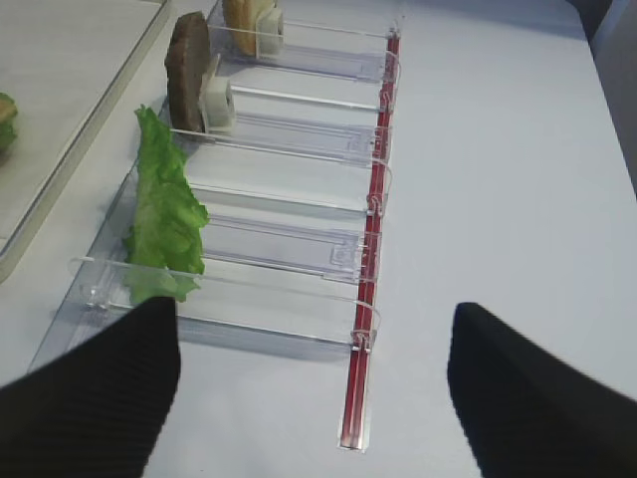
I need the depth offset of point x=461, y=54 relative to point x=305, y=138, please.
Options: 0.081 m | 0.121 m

0.081 m

